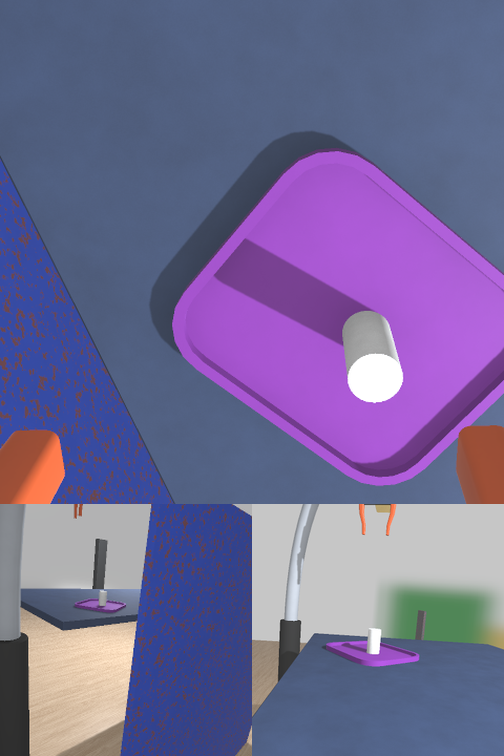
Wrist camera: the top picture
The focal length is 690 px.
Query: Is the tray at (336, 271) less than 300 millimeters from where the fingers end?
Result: No
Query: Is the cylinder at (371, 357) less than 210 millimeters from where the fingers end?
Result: No
